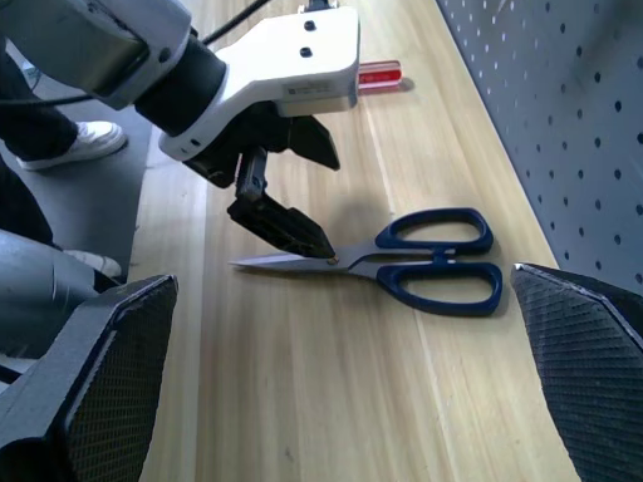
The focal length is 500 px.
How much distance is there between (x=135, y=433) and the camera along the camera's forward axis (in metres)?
0.076

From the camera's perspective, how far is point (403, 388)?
0.284m

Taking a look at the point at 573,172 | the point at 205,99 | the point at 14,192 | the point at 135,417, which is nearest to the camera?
the point at 135,417

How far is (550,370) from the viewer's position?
0.092 m

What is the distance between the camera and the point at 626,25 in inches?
9.62

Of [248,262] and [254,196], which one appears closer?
[254,196]

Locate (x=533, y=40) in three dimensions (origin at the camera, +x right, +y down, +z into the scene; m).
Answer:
(0.142, -0.134, 0.338)

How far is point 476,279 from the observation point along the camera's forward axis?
326 mm

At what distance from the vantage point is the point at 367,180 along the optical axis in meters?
0.383

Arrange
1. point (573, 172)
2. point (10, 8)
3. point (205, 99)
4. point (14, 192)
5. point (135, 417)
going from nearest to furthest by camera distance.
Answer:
point (135, 417), point (10, 8), point (205, 99), point (573, 172), point (14, 192)

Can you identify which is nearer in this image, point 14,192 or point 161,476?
point 161,476

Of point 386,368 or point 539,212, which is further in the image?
point 539,212

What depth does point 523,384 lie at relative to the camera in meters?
0.282

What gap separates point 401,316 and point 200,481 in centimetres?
15.0

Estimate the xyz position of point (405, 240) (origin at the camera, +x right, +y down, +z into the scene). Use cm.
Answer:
(5.6, 0.0, 33.8)

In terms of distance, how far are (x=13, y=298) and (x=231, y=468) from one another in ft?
0.808

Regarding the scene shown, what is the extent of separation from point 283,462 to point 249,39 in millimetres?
227

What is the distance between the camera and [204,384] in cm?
29.0

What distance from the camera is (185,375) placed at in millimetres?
295

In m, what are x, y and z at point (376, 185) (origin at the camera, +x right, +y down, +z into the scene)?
(0.041, -0.042, 0.380)

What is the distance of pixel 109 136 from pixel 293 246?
1209 mm

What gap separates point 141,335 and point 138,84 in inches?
7.77

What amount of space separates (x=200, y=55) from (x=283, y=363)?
17.9 cm
